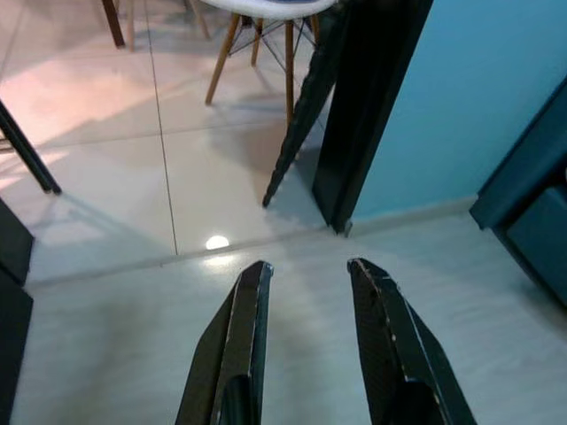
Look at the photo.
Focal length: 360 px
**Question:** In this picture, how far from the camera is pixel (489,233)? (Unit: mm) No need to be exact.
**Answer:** 1049 mm

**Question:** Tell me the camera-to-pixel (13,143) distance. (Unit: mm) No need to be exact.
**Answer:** 803 mm

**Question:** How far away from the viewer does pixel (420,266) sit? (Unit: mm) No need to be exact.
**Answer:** 947 mm

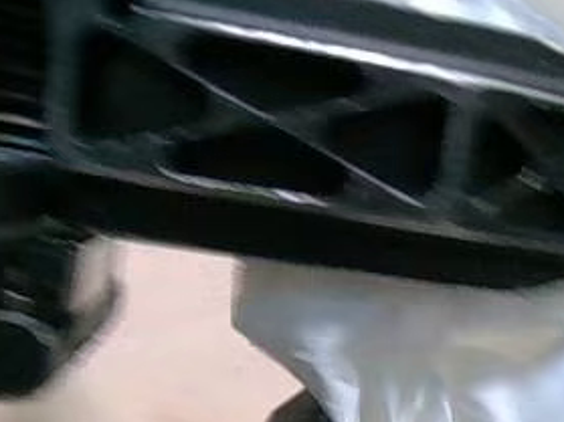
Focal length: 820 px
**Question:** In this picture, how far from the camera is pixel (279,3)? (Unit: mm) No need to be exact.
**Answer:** 87 mm

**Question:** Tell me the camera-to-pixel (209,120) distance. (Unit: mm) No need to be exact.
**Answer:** 84 mm

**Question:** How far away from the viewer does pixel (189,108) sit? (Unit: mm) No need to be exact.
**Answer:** 84 mm

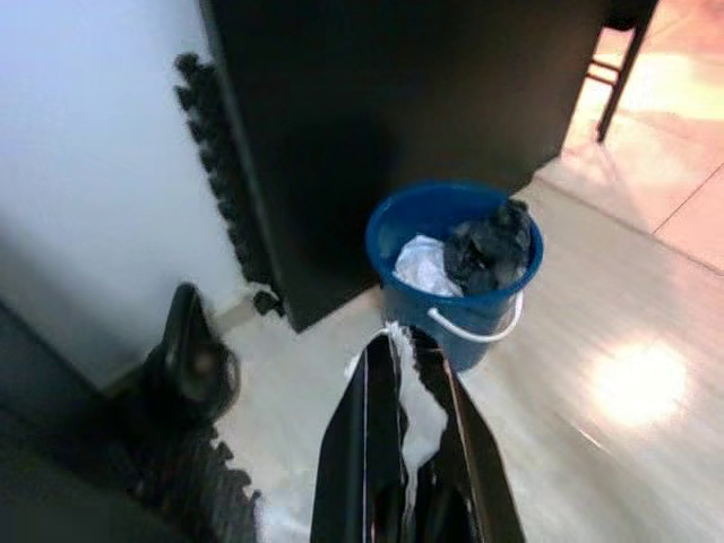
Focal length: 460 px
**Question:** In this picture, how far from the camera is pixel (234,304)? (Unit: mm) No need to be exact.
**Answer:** 954 mm

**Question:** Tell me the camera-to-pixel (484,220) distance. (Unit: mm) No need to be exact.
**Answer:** 849 mm

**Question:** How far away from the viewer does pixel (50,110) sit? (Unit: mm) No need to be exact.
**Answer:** 540 mm

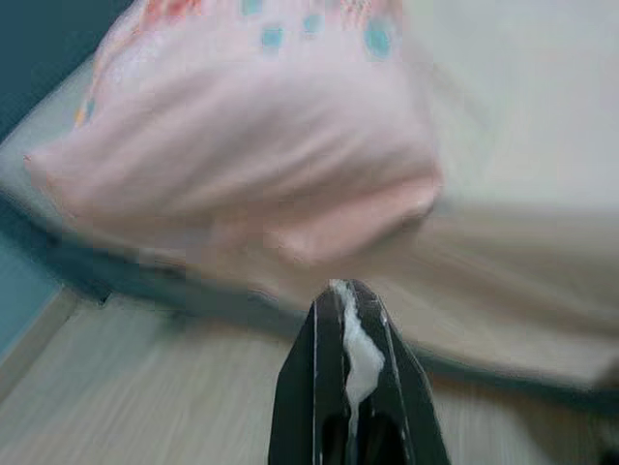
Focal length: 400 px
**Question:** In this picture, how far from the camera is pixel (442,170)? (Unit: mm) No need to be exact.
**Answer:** 342 mm

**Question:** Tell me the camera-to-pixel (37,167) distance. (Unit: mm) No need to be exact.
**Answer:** 343 mm

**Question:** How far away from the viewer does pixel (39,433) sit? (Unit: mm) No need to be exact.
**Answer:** 800 mm

